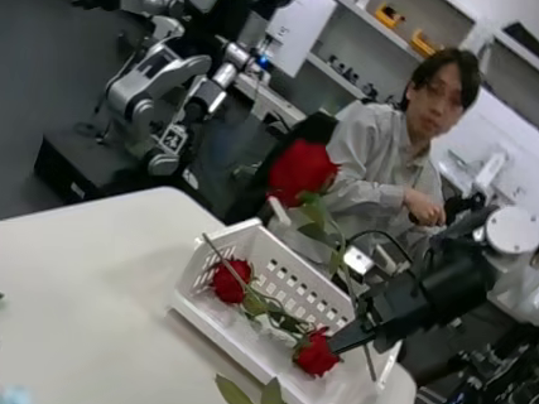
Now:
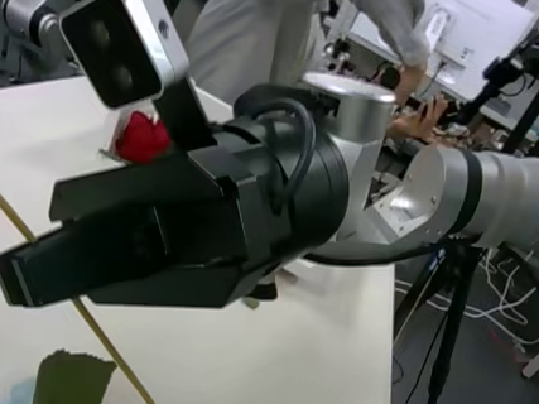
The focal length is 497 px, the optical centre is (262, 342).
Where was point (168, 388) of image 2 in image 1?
out of view
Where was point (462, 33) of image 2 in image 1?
[517, 173]
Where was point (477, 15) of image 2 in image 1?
[534, 161]
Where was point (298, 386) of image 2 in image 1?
out of view
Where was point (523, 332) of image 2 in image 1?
out of view
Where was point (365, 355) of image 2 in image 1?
out of view
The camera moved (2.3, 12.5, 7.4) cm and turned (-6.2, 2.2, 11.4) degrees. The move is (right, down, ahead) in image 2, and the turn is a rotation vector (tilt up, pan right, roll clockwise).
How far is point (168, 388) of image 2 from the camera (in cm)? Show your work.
Same point in image 1: out of view, so can't triangulate
Estimated depth ≈ 46.3 cm
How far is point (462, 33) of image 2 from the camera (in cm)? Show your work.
Same point in image 1: (517, 173)
Lens distortion: too large to triangulate
Estimated depth ≈ 228.9 cm
